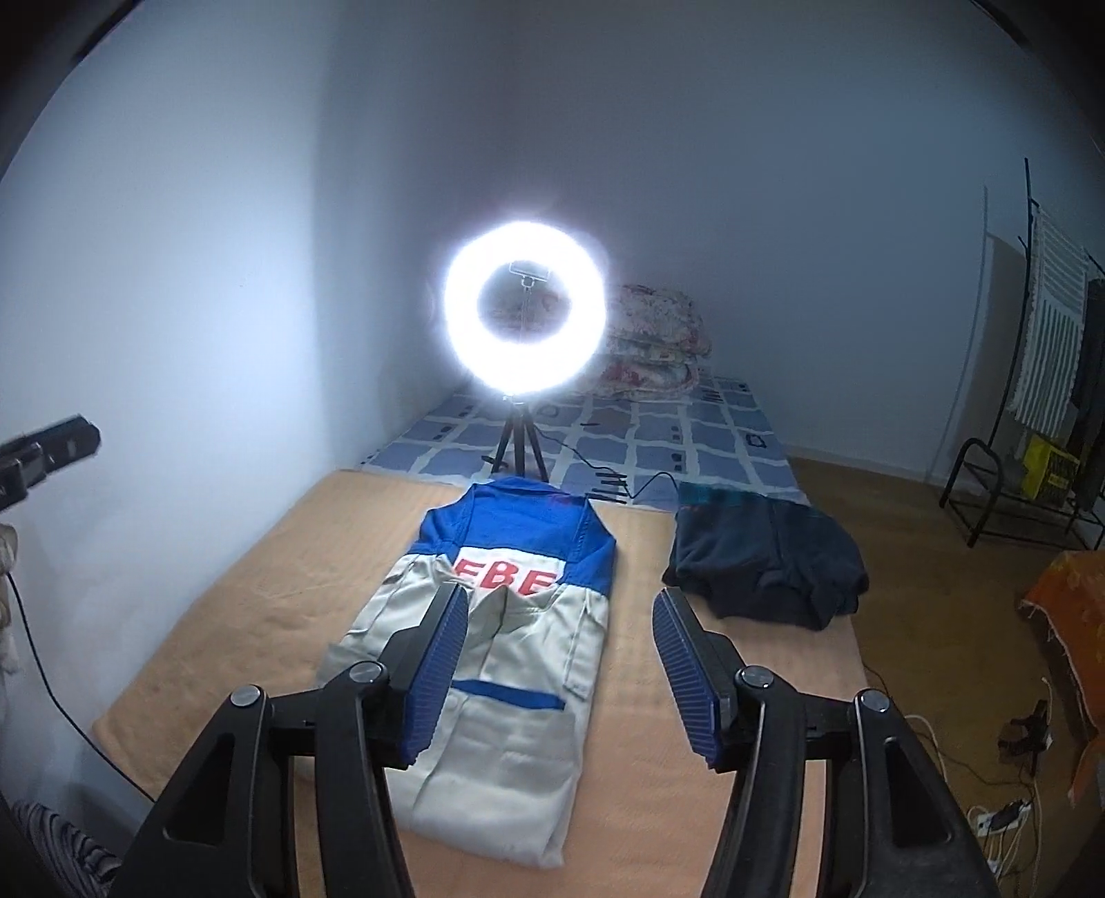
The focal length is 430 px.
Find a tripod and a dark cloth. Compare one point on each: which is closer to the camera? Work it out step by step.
Tripod: at (519, 425), depth ≈ 79.2 cm
Dark cloth: at (757, 556), depth ≈ 55.4 cm
Comparison: 55.4 < 79.2
Closer: dark cloth
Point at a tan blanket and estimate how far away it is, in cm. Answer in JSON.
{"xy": [650, 805], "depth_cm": 31.8}
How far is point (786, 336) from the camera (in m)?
1.476
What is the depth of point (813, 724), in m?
0.063
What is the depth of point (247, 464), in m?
0.586
